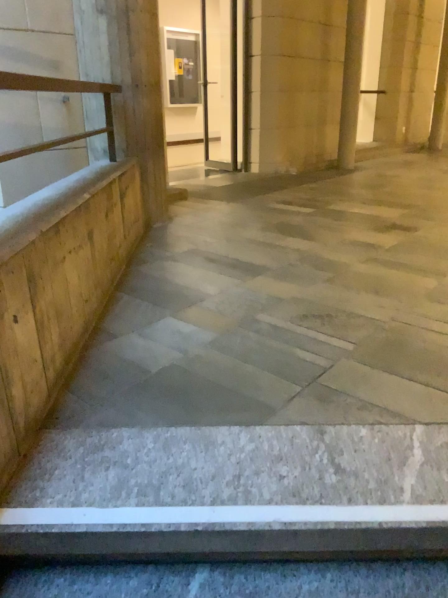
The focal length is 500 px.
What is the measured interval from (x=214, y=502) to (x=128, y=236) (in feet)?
6.43

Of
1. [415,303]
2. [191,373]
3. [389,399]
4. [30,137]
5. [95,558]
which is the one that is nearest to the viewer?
[95,558]

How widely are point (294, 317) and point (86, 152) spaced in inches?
88.7

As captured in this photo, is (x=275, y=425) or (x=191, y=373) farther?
(x=191, y=373)

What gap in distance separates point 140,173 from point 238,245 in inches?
32.2

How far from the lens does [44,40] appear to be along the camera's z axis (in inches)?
142

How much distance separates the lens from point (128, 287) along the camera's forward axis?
2445mm

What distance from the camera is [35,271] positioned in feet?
4.71

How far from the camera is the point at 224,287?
95.7 inches

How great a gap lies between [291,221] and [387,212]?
2.93 feet

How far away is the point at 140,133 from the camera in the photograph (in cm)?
331

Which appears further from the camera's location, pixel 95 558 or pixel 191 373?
pixel 191 373

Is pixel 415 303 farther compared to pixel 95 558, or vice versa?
pixel 415 303

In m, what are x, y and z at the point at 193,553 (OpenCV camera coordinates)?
(-0.07, 0.62, 1.17)

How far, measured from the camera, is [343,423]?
1.43 metres

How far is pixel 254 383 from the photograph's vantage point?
64.4 inches

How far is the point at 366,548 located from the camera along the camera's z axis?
1146 mm

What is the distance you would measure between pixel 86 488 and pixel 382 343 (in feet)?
3.94

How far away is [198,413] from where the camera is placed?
1.48 meters

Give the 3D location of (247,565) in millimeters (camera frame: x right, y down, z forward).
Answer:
(58, 647, 1176)

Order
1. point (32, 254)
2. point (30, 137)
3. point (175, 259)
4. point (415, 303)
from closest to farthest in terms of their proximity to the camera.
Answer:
point (32, 254), point (415, 303), point (175, 259), point (30, 137)

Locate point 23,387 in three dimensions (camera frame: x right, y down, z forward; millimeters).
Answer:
(-532, 254, 1319)

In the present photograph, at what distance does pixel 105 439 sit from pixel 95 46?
269 centimetres
